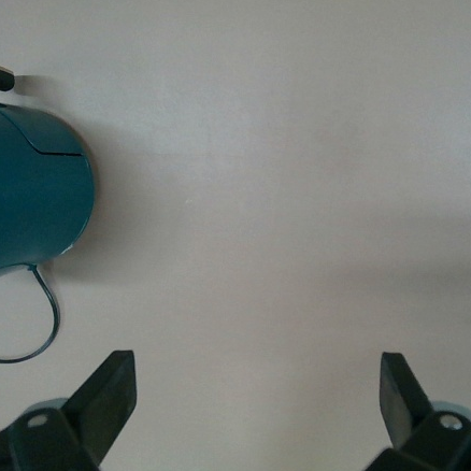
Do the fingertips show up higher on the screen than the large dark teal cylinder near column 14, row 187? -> no
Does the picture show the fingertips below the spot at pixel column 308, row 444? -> no
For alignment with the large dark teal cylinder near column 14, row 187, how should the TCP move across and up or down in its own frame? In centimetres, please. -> 28.3 left, 7.4 up
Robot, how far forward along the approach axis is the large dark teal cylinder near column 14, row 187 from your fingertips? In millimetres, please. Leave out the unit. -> 291
